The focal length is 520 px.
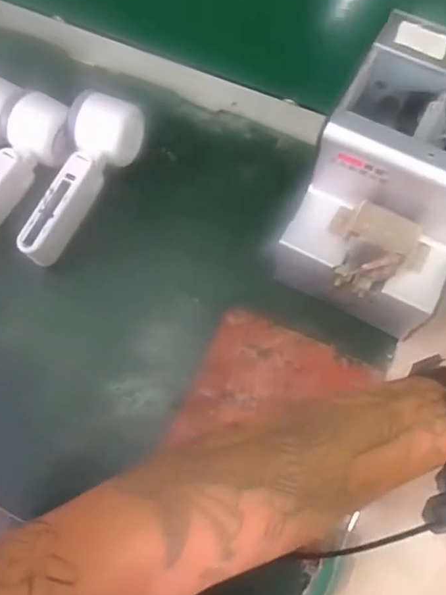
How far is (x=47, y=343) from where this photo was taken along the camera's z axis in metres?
0.450

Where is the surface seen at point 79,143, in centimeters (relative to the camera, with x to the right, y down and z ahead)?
(-12.7, -13.7, 45.8)

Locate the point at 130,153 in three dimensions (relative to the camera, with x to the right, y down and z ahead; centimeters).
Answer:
(-8.5, -13.3, 47.7)

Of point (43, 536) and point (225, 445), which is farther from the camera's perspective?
point (225, 445)

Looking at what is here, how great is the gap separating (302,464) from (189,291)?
9.55 inches

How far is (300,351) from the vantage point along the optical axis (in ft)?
1.285

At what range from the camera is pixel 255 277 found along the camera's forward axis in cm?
48.2

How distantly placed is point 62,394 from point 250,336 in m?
0.174

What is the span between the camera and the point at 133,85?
518 mm

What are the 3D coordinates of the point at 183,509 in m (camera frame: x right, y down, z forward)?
(-0.018, 0.099, 0.242)

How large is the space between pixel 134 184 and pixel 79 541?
329 mm

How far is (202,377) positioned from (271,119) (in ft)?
0.893

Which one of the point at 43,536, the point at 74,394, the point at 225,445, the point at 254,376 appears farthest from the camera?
the point at 74,394

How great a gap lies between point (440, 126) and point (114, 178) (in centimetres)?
27.8

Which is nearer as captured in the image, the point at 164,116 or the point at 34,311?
the point at 34,311

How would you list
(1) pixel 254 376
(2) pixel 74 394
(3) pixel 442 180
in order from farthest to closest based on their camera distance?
(2) pixel 74 394
(1) pixel 254 376
(3) pixel 442 180

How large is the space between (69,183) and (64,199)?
14 mm

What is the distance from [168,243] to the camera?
18.99 inches

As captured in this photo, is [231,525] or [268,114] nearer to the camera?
[231,525]

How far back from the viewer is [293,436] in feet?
0.930

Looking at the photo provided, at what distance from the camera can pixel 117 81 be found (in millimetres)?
517

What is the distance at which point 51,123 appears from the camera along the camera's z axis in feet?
1.508

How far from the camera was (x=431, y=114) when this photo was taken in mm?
355
